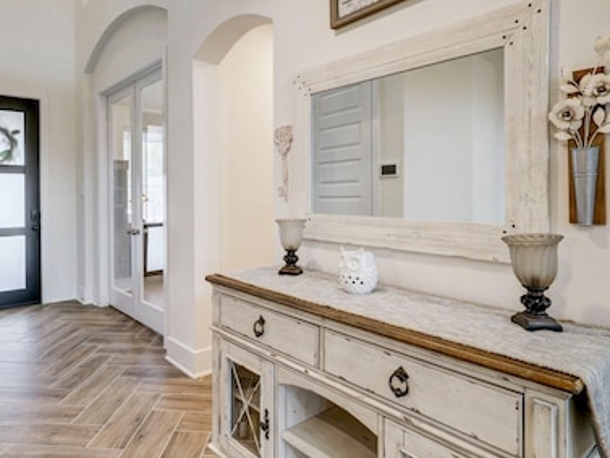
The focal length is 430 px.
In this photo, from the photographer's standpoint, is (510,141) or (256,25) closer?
(510,141)

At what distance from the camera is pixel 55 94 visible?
457 cm

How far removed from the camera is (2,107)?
4229 mm

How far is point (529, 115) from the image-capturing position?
133cm

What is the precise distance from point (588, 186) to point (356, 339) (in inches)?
30.0

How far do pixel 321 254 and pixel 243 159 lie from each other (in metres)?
1.49

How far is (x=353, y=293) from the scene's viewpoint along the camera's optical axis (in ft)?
5.32

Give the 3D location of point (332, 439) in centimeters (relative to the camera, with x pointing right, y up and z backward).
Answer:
(9, -76, -164)

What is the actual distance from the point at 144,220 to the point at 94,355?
1275 millimetres

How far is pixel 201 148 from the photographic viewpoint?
2.91 m

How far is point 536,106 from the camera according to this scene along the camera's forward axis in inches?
51.9

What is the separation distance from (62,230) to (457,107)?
4.68 meters

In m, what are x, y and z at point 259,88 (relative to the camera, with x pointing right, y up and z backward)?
(-0.38, 1.13, -3.32)

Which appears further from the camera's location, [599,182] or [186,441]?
[186,441]

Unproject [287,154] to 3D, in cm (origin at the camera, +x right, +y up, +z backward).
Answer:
(-11, 39, -216)

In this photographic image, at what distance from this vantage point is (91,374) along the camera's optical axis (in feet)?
9.82

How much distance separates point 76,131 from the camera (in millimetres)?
4762

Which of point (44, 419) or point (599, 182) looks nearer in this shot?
point (599, 182)

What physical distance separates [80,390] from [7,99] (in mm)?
3406

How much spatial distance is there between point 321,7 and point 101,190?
143 inches

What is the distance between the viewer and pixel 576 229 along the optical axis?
130cm

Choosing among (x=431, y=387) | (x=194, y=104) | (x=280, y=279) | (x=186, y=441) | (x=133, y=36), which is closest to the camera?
(x=431, y=387)

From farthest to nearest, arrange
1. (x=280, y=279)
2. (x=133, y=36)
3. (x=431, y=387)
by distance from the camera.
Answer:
(x=133, y=36) > (x=280, y=279) > (x=431, y=387)
